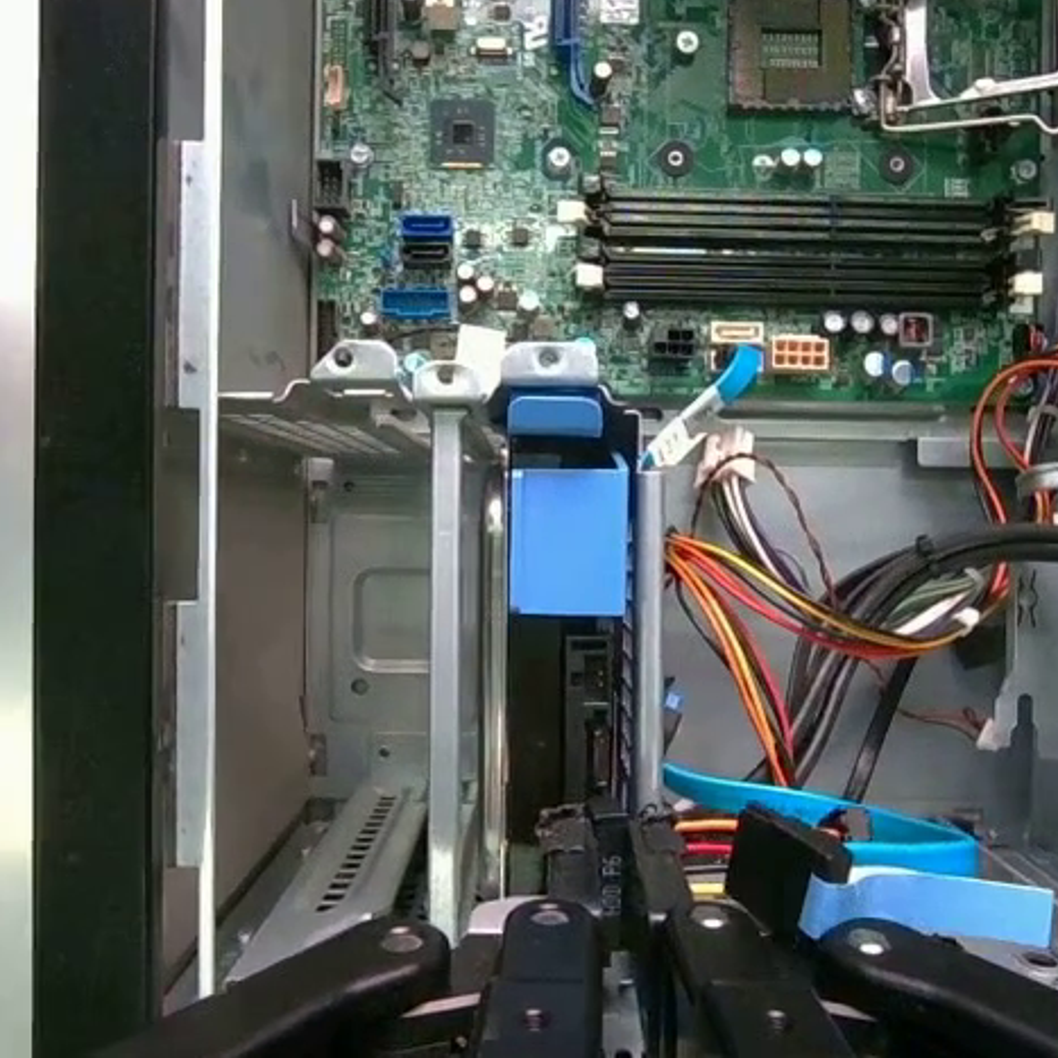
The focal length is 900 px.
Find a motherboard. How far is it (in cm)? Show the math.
Position in the image: (644, 164)
Opposite edges: (316, 186), (1041, 186)
Size in pixels = 1041 - 316 = 725 px
True size ≈ 24.2 cm
Depth = focal length × true size / size in pixels = 900 × 24.2 / 725 = 30.0 cm
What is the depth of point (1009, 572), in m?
0.265
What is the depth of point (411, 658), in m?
0.313
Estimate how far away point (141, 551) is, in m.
0.141
